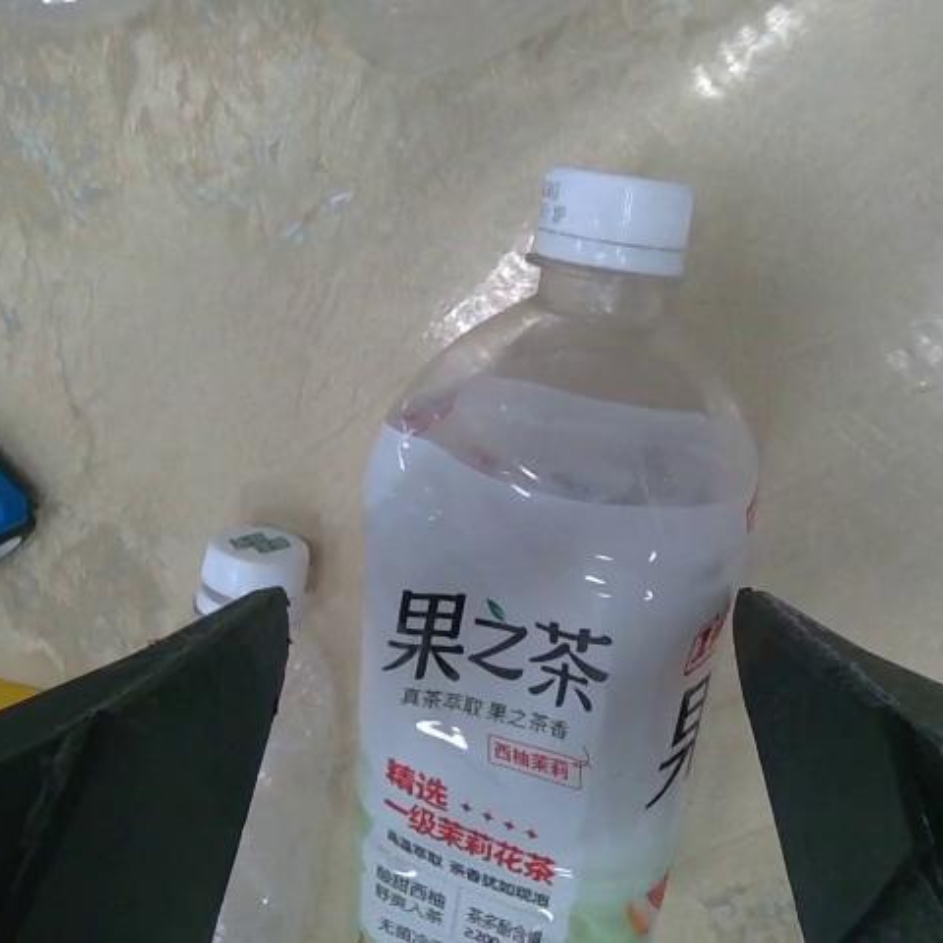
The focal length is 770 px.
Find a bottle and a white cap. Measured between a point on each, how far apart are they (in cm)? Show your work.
Bottle: at (541, 804), depth: about 14.7 cm
White cap: at (606, 221), depth: about 13.6 cm
Difference in the image plane: about 10.9 cm
Depth difference = 14.7 - 13.6 = 1.1 cm
Straight-line distance = sqrt(difference in the image plane^2 + depth difference^2) = sqrt(10.9^2 + 1.1^2) = 11.0 cm
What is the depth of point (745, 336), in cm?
18.8
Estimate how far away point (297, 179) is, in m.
0.202
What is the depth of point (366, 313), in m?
0.211
